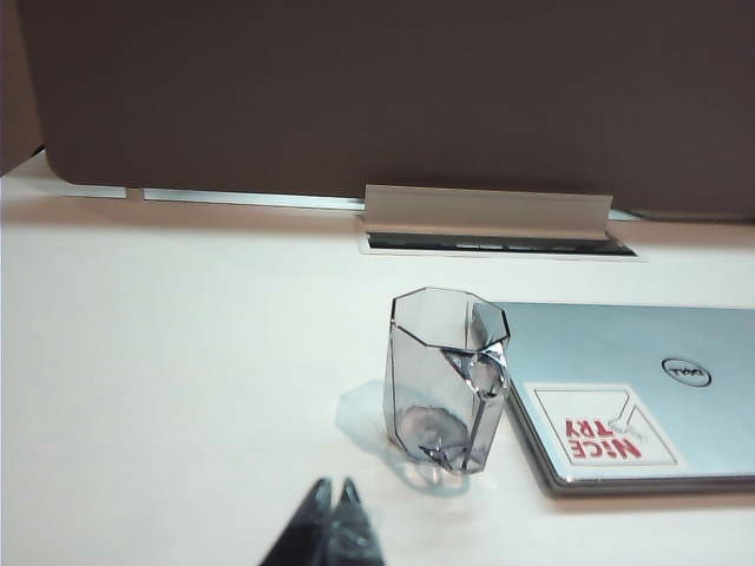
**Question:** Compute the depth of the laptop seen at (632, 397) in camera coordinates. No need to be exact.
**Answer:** 43 cm

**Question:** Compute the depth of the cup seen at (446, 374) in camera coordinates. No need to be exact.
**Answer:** 32 cm

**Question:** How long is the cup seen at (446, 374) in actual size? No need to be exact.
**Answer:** 12 cm

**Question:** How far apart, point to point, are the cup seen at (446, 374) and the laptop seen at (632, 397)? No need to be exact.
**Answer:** 20 cm

